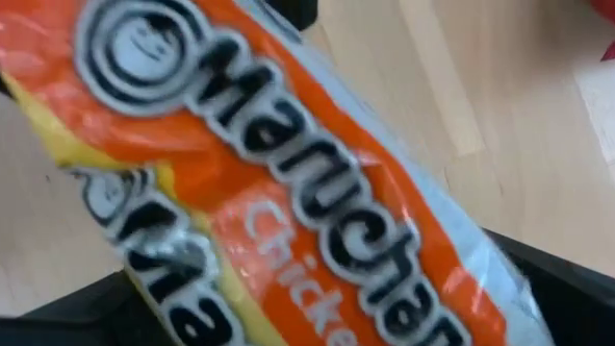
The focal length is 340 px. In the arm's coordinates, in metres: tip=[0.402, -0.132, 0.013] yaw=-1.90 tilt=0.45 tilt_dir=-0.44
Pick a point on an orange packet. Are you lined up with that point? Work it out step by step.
Orange packet: pixel (279, 198)
Spot straight below the gripper: (331, 247)
Offset right in the picture ≈ -0.017 m
Offset up in the picture ≈ 0.012 m
Picture right, in the arm's axes = (cos(yaw), sin(yaw)) = (cos(-1.90), sin(-1.90)) = (-0.323, -0.946)
Picture up, in the arm's axes = (-sin(yaw), cos(yaw)) = (0.946, -0.323)
Move = offset right × picture right + offset up × picture up = -0.017 × (-0.323, -0.946) + 0.012 × (0.946, -0.323) = (0.017, 0.012) m
New position = tip + move = (0.402, -0.132) + (0.017, 0.012) = (0.419, -0.120) m
Distance to move = √(0.017² + 0.012²) = 0.021 m
Lined up (within 0.02 m)? 0.021 ≥ 0.02, so no
